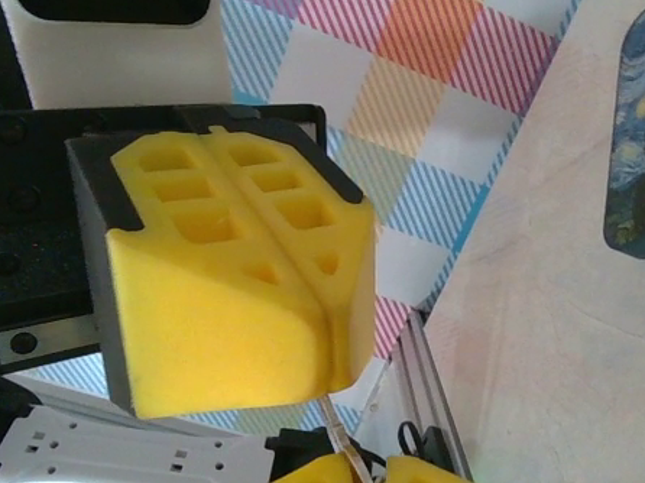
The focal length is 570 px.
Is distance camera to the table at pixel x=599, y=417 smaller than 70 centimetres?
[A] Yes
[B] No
A
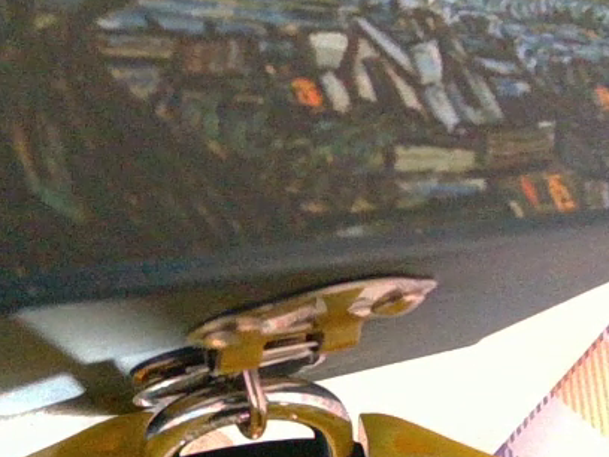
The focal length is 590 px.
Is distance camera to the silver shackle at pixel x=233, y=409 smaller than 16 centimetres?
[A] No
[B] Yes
B
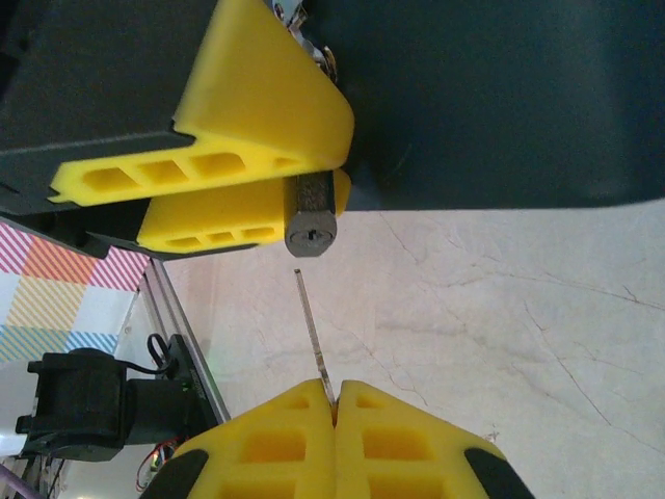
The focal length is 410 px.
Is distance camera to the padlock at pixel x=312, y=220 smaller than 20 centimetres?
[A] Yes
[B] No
A
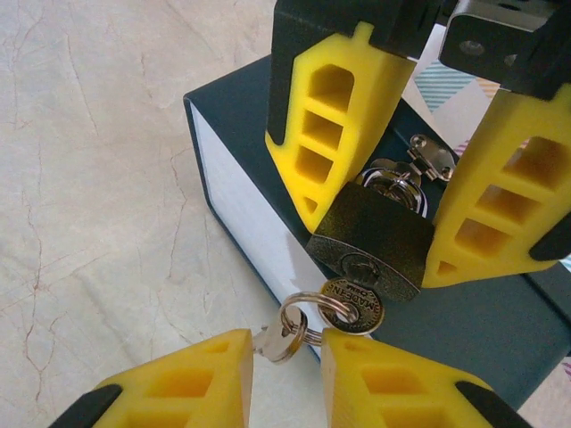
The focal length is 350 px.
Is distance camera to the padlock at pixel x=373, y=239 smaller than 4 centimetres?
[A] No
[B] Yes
A
